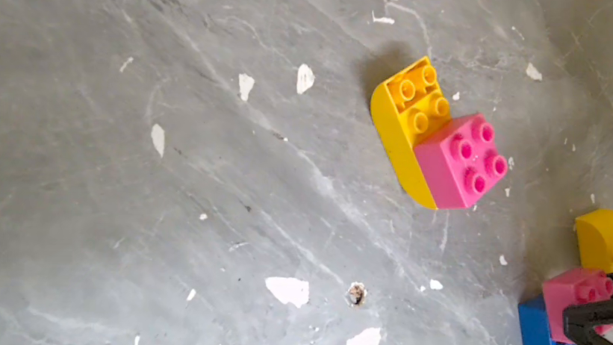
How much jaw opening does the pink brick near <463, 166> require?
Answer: Roughly 3.6 cm.
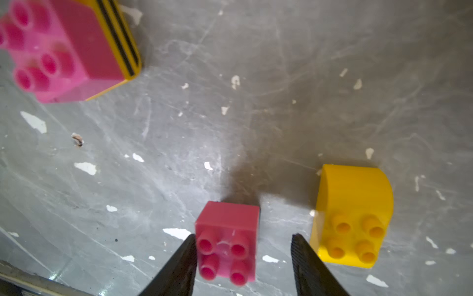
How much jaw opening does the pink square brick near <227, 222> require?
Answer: Roughly 3.2 cm.
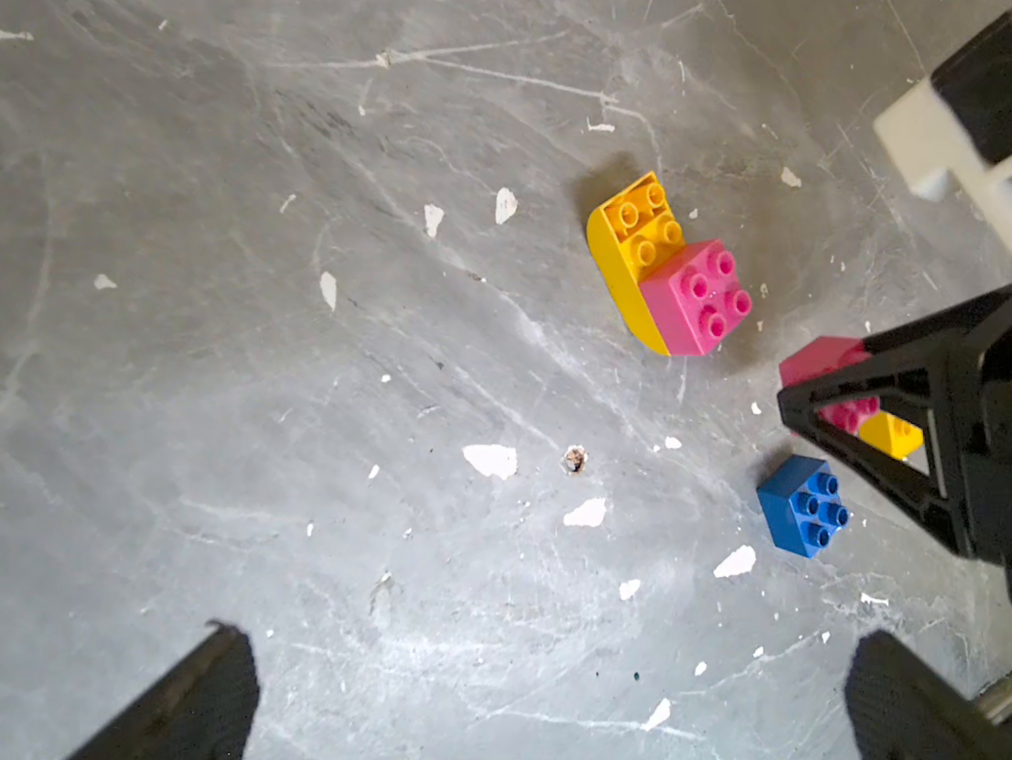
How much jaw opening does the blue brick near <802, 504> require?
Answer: Roughly 3.5 cm.
